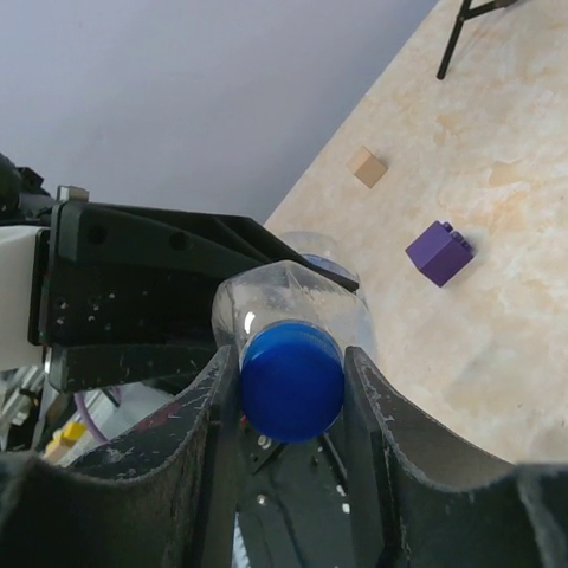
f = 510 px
- When painting this scene from back to front, would the blue cap located at 290,366 be painted after the purple cube located at 440,251?
- yes
- Is the blue cap located at 290,366 the wrong answer to 'which is more to the left in this image, the blue cap located at 290,366 or the purple cube located at 440,251?'
- no
- Suppose the blue cap located at 290,366 stays put and the purple cube located at 440,251 gets nudged away from it. Seen from the camera, does the purple cube located at 440,251 slide right or left?
- right
- Plotting raw top-origin pixel (x, y) centers on a standard y-up chart, which point sits nearer the chart's bottom, the blue cap located at 290,366 or the purple cube located at 440,251?
- the purple cube
- Would the blue cap located at 290,366 need a longer hook than the purple cube located at 440,251 to pull it in to the camera?
- no
